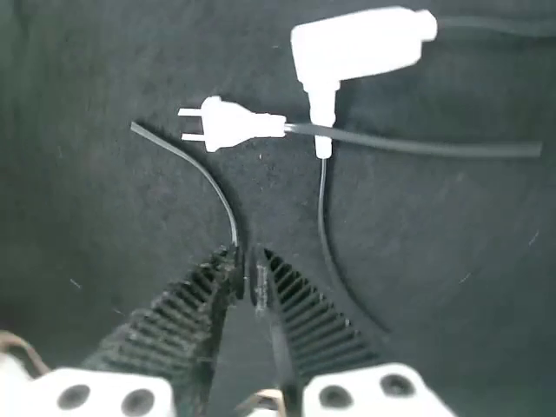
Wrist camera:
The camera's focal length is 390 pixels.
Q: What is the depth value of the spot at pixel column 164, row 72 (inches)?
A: roughly 7.3 inches
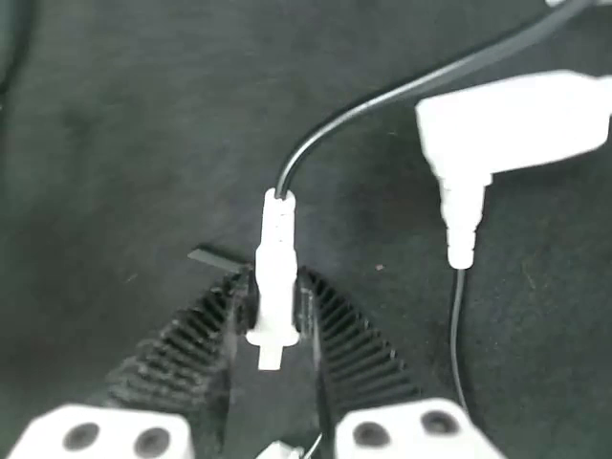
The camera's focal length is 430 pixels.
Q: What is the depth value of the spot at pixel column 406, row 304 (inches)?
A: roughly 6.9 inches
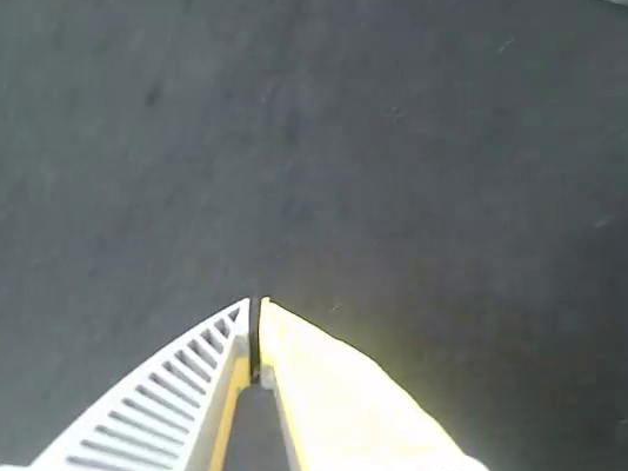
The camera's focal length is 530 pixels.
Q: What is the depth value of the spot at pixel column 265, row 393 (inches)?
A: roughly 7.3 inches
